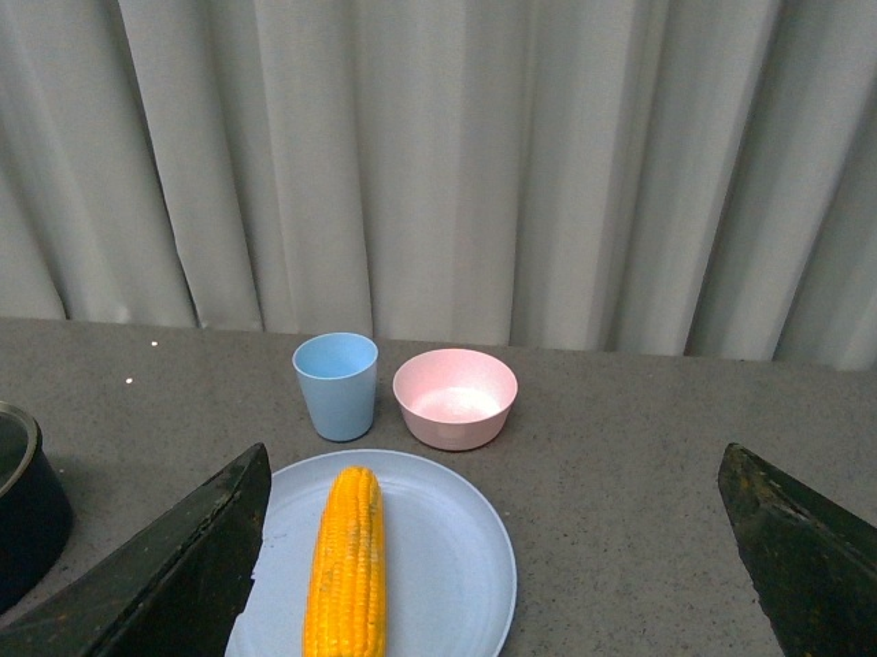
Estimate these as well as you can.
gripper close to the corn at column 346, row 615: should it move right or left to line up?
Left
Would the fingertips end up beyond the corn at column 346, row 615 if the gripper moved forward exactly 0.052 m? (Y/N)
N
